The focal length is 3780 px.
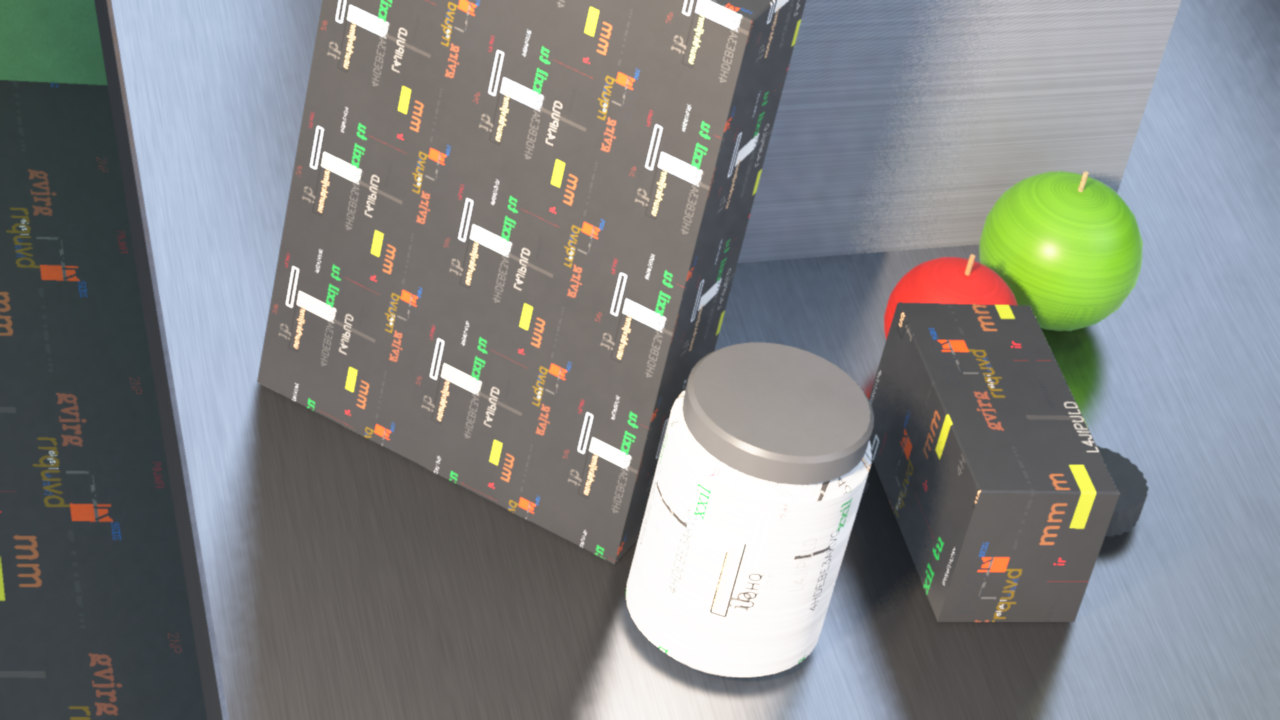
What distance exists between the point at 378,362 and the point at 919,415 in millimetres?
239

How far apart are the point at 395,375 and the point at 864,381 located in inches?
9.81

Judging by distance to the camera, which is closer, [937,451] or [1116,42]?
[937,451]

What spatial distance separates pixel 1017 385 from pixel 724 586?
19.1 cm

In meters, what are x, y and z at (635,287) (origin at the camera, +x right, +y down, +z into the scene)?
(-0.002, -0.030, 1.549)

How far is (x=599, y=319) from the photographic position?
1.566 m

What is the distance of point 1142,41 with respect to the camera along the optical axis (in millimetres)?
1832

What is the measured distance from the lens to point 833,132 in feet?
5.883

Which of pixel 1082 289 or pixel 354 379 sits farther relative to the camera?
pixel 1082 289

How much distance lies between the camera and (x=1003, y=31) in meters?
1.793

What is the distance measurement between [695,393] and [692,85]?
0.424 feet

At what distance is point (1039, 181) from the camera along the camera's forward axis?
5.930 ft

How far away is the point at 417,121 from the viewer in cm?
156.3

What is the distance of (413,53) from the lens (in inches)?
60.92

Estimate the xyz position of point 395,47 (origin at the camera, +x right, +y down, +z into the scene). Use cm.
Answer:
(-10.0, -12.8, 155.0)

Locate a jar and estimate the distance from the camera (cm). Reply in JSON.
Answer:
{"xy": [751, 509], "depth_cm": 152.1}

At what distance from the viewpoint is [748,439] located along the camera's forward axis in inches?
59.60

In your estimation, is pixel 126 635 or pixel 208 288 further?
pixel 126 635
